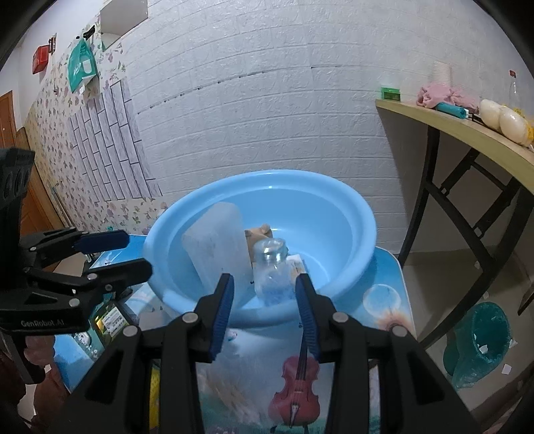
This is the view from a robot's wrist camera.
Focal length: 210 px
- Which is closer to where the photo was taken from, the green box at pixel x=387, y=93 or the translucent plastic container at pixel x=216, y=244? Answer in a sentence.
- The translucent plastic container is nearer.
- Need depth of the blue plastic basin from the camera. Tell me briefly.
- Estimated at 275 millimeters.
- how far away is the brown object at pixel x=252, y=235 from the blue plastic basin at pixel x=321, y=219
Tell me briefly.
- About 97 millimeters apart.
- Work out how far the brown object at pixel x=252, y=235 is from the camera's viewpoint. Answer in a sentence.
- The camera is 258 millimeters from the brown object at pixel x=252, y=235.
